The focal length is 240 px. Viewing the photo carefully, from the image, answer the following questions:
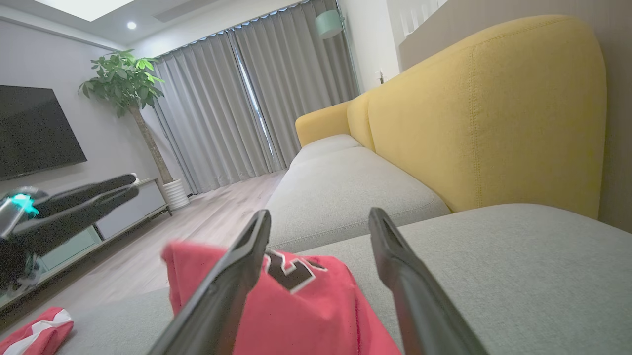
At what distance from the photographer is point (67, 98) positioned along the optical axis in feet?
7.591

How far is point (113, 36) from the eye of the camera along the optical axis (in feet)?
9.712

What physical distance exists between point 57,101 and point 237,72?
1984 mm

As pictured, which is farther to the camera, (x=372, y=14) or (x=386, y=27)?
(x=372, y=14)

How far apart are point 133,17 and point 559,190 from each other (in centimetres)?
410.2

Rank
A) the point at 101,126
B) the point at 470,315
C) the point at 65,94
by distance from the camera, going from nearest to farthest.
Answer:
the point at 470,315 < the point at 65,94 < the point at 101,126

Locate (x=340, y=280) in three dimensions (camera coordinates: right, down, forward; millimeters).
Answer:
(28, 95, 276)

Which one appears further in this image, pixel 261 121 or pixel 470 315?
pixel 261 121

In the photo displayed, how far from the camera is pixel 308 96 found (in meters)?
3.433

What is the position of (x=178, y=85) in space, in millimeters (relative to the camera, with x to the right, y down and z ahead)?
(-1972, -1611, 3434)

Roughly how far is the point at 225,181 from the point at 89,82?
194.5 centimetres

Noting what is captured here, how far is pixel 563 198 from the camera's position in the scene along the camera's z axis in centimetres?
51.1

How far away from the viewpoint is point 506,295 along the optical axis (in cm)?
24.3

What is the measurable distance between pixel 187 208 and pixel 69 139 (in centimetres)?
128.6

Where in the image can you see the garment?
[306, 306]

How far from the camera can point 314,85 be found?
133.31 inches

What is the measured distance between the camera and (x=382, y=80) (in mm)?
2092

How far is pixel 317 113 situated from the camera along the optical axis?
9.037 ft
